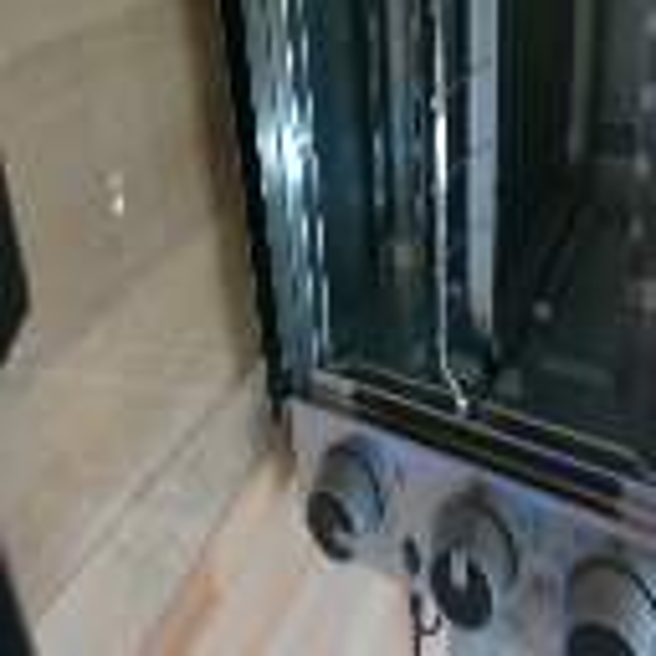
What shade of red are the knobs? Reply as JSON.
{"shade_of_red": null, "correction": "The knobs are grey and black, not red."}

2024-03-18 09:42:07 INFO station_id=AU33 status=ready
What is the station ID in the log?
The station ID is AU33.

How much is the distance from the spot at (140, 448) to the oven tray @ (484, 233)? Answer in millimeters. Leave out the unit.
160

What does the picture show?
A small oven with its inside visible and a row of control knobs, seen sideways on a light wooden surface.

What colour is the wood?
Light brown

